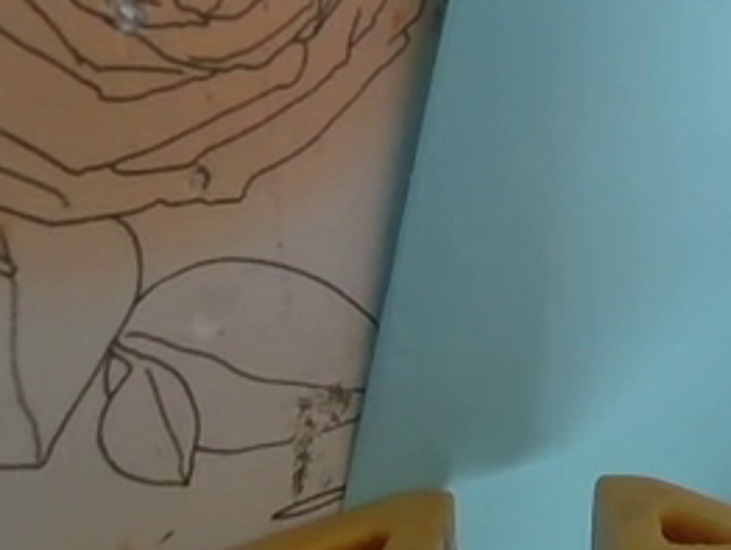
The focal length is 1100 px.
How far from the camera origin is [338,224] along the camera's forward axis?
0.241 feet

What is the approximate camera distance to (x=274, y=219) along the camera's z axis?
7.0cm

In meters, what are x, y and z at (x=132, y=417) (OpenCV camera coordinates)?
(-0.014, 0.008, 0.071)

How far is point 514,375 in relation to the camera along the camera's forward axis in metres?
0.093

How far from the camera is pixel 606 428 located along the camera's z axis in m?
0.107

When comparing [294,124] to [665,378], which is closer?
[294,124]

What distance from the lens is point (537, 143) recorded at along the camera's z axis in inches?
3.13

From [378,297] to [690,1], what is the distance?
0.033 m

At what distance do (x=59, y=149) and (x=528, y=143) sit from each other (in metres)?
0.034

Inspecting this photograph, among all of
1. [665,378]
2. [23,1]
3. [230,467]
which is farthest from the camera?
[665,378]

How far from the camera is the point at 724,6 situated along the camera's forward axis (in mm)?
84

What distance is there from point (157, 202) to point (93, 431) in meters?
0.015

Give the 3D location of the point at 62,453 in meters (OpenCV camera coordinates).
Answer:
(-0.018, 0.010, 0.070)

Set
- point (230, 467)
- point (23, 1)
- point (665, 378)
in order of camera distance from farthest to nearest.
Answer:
point (665, 378) → point (230, 467) → point (23, 1)

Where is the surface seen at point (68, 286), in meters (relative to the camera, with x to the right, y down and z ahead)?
(-0.016, 0.000, 0.064)

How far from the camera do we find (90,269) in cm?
6.4

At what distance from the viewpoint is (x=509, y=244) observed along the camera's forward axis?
0.275 feet

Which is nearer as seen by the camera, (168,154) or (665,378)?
(168,154)

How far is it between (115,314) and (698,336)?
2.51 inches

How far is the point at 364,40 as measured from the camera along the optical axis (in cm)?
6.6

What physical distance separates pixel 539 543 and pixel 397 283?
0.042 m

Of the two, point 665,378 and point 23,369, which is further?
point 665,378
